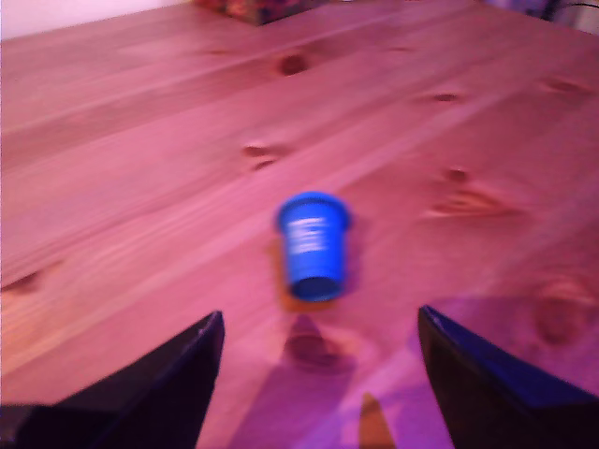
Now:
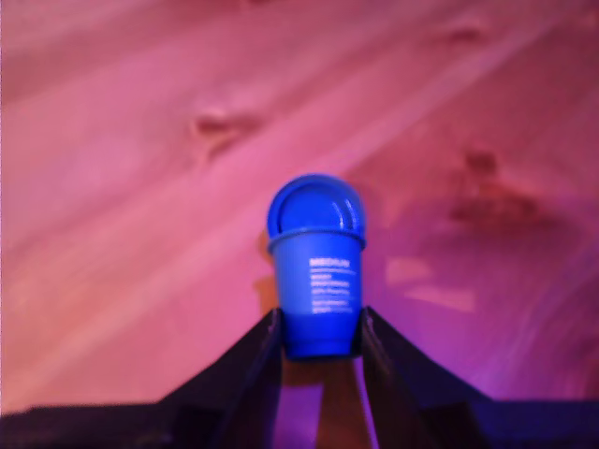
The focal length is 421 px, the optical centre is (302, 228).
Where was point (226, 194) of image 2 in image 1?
[264, 192]
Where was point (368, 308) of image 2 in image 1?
on the gripper
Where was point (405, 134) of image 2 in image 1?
[399, 158]
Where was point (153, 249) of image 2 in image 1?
[212, 225]
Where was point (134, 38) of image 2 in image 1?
[196, 98]
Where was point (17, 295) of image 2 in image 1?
[115, 249]
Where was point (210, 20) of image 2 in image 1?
[252, 87]
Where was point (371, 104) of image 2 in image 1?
[373, 139]
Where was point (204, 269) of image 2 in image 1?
[249, 237]
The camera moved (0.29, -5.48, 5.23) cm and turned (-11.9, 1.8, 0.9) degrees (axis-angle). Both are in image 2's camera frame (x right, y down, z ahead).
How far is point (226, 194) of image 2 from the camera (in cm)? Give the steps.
Match in image 1: (264, 192)
Lens distortion: small
With the camera's turn undone = (264, 192) rotated by (11.9, -1.8, -0.9) degrees = (247, 101)
Disparity in y = 101 - 194 = -93 px
Pixels from centre = 101 - 228 = -127 px
Depth = (focal length * move down - pixels from centre * move ahead) / disparity = (421 * (-5.48) - (-127) * 5.23) / (-93) = (-2307.08 - (-664.21)) / (-93) = -1642.87 / (-93) = 17.7 cm
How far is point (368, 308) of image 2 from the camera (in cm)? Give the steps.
Match in image 1: it moves with the camera, so can't triangulate
Depth by eye: about 12.5 cm
